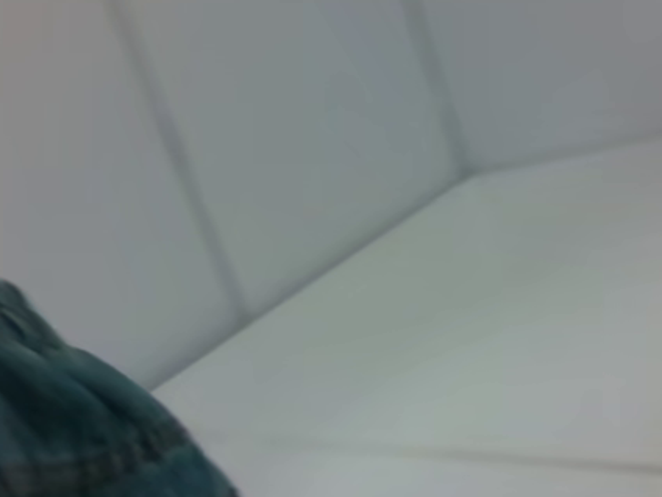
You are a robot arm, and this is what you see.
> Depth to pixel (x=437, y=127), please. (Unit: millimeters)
It's 1182 millimeters away.
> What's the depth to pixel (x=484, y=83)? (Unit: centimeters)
Approximately 112.3 centimeters.
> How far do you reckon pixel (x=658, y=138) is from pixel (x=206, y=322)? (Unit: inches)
Straight line: 21.0 inches.
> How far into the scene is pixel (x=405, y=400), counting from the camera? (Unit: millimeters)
About 669 millimeters from the camera.
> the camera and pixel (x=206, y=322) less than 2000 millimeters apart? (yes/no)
Yes.
